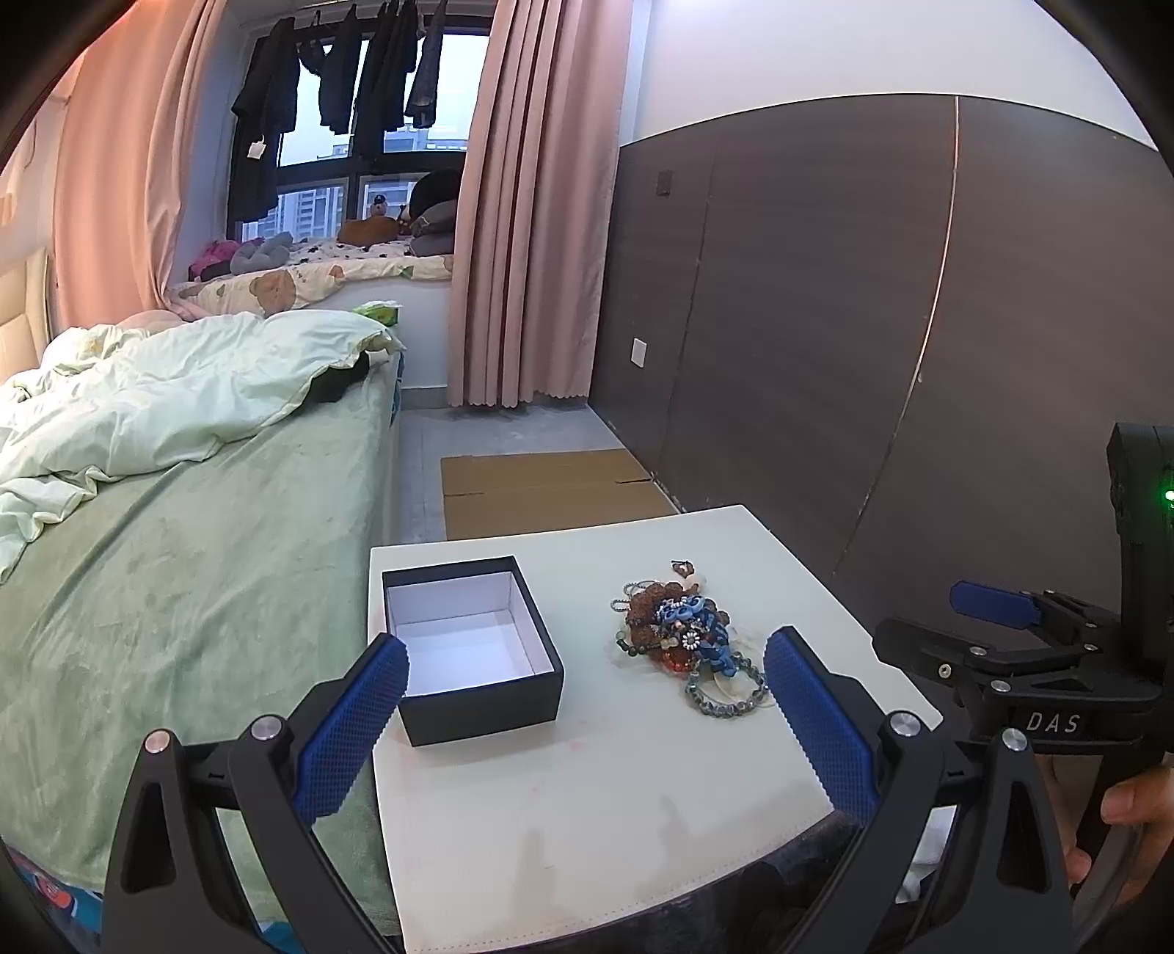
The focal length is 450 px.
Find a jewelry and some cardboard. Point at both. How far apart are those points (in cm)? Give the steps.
Jewelry: pixel (674, 624), depth ~ 35.6 cm
Cardboard: pixel (503, 494), depth ~ 138.0 cm
Difference in the image plane ~ 35.1 cm
Depth difference = 138.0 - 35.6 = 102.4 cm
Distance = sqrt(difference in the image plane**2 + depth difference**2) = sqrt(35.1**2 + 102.4**2) = 108.2 cm
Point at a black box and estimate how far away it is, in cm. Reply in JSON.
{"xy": [486, 667], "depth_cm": 32.7}
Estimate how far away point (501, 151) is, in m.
1.249
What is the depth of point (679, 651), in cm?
34.4
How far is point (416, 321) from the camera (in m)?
1.648
